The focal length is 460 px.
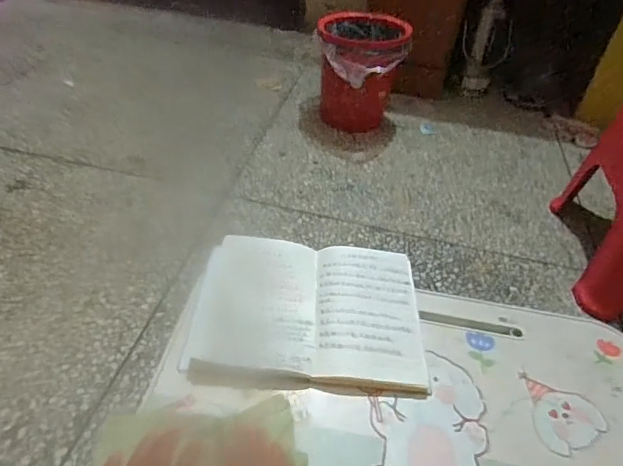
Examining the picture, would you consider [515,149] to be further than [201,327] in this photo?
Yes

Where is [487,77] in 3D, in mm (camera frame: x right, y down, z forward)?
(542, -479, 1428)

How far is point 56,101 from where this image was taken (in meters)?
1.28

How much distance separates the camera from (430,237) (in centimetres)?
106.5

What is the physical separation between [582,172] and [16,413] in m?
1.20

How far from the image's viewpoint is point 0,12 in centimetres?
163.7

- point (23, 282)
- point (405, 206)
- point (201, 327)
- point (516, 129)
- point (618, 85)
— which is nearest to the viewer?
point (201, 327)

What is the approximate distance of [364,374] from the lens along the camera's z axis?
54.7cm

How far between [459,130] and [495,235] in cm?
42.1

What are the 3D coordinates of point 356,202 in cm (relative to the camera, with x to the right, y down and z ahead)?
(10.8, -7.4, 112.7)

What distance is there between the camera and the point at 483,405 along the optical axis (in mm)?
531

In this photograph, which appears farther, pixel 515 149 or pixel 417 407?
pixel 515 149

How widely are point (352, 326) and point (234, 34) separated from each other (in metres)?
1.50

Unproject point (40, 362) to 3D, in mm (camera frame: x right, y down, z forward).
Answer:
(-455, 218, 771)

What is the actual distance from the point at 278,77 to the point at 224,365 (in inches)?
47.38

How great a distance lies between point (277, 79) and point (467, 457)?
4.223ft

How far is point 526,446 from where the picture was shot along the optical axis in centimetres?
50.3

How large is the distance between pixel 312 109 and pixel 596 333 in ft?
3.25

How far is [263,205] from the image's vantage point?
3.523ft

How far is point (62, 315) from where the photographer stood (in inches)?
32.74

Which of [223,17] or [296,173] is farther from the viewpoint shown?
[223,17]

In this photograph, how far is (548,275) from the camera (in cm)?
100.4

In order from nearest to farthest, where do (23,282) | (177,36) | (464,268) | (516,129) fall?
(23,282) → (464,268) → (516,129) → (177,36)
